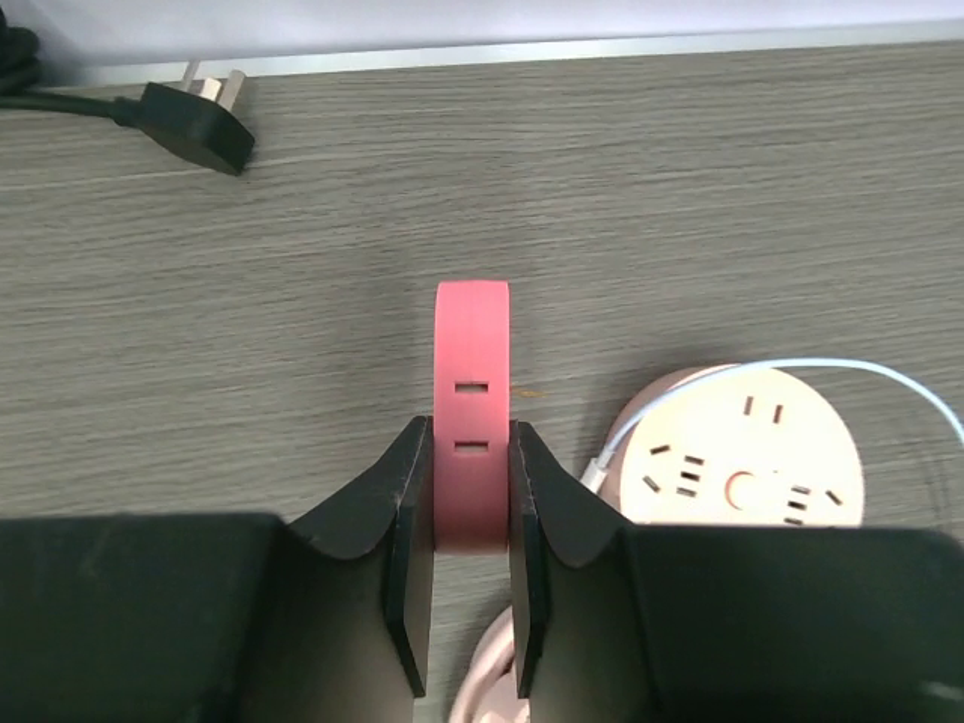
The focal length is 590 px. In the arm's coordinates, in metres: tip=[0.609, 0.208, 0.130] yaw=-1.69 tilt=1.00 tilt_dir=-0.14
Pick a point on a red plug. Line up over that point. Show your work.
Red plug: pixel (472, 414)
Spot straight below the gripper: (473, 431)
Offset right in the picture ≈ 0.000 m
Offset up in the picture ≈ 0.004 m
Picture right, in the arm's axes = (cos(yaw), sin(yaw)) = (cos(-1.69), sin(-1.69)) = (-0.119, -0.993)
Picture up, in the arm's axes = (-sin(yaw), cos(yaw)) = (0.993, -0.119)
Move = offset right × picture right + offset up × picture up = 0.000 × (-0.119, -0.993) + 0.004 × (0.993, -0.119) = (0.004, 0.000) m
New position = tip + move = (0.609, 0.208) + (0.004, 0.000) = (0.613, 0.208) m
Distance to move = √(0.004² + 0.000²) = 0.004 m
Lined up before moving (within 0.02 m)? 0.004 < 0.02, so yes
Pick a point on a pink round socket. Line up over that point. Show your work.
Pink round socket: pixel (746, 460)
Spot straight below the gripper: (473, 431)
Offset right in the picture ≈ 0.109 m
Offset up in the picture ≈ -0.009 m
Picture right, in the arm's axes = (cos(yaw), sin(yaw)) = (cos(-1.69), sin(-1.69)) = (-0.119, -0.993)
Picture up, in the arm's axes = (-sin(yaw), cos(yaw)) = (0.993, -0.119)
Move = offset right × picture right + offset up × picture up = 0.109 × (-0.119, -0.993) + (-0.009) × (0.993, -0.119) = (-0.022, -0.107) m
New position = tip + move = (0.609, 0.208) + (-0.022, -0.107) = (0.587, 0.101) m
Distance to move = √((-0.022)² + (-0.107)²) = 0.109 m
Lined up before moving (within 0.02 m)? 0.109 ≥ 0.02, so no
